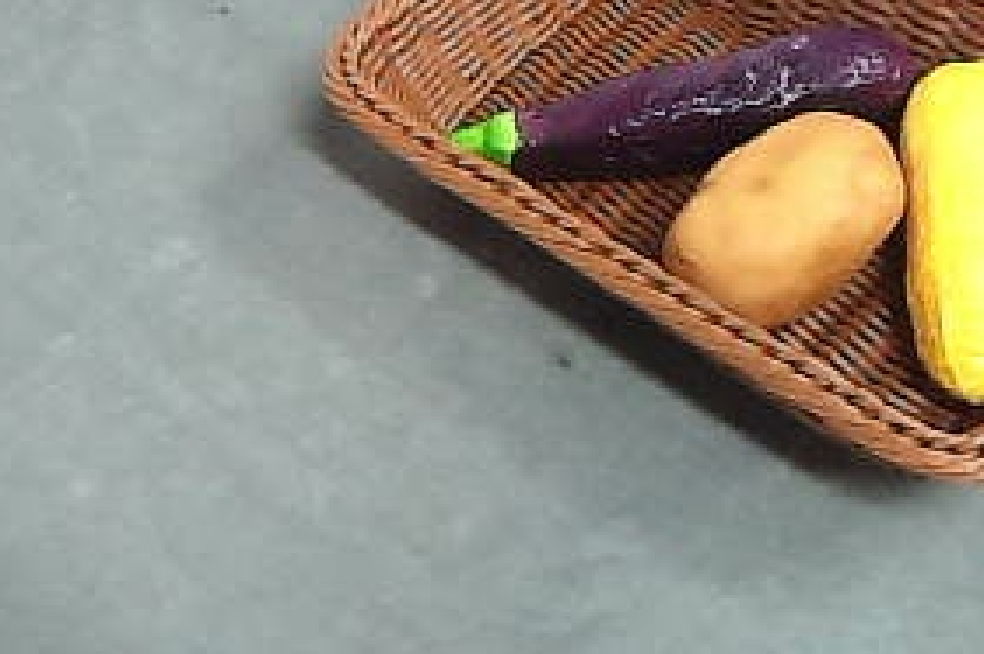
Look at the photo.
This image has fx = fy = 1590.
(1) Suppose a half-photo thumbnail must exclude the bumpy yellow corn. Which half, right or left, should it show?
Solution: left
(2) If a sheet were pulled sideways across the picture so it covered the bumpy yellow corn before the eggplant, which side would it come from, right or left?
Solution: right
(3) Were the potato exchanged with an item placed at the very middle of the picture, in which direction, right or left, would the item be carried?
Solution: right
